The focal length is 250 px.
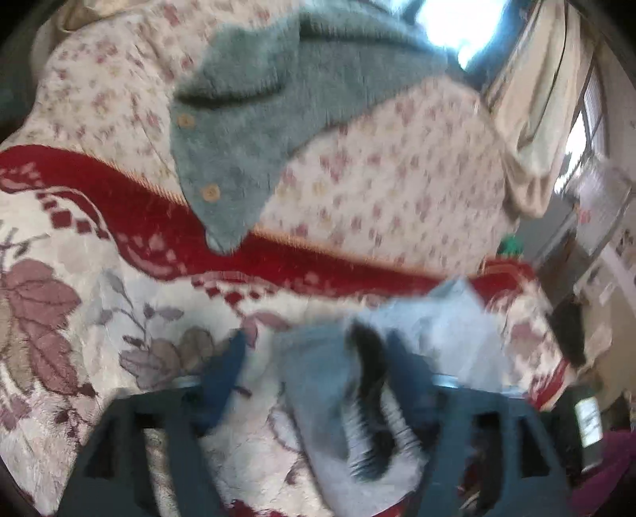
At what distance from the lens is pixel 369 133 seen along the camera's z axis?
43.3cm

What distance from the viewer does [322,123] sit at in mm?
356

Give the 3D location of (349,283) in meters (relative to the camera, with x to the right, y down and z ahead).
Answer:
(0.064, 0.031, 0.470)

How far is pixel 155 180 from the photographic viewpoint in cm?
29.3

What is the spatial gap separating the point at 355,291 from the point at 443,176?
0.40 m

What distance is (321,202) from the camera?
0.43 meters

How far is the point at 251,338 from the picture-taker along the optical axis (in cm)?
27.6

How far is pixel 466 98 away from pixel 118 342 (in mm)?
927

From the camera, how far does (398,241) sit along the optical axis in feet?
1.74

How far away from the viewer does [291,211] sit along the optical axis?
16.04 inches

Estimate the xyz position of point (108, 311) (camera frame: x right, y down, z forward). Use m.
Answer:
(-0.227, 0.048, 0.191)

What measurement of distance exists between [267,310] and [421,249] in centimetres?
42.5

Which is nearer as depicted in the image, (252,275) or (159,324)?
(159,324)

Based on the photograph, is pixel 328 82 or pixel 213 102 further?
pixel 328 82

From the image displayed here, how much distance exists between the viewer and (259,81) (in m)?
0.28

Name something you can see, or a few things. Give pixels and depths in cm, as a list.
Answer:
- grey-green cardigan [254,119]: 30.7 cm

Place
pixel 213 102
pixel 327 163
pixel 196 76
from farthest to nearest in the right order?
pixel 327 163
pixel 213 102
pixel 196 76

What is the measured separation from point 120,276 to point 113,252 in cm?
3.2
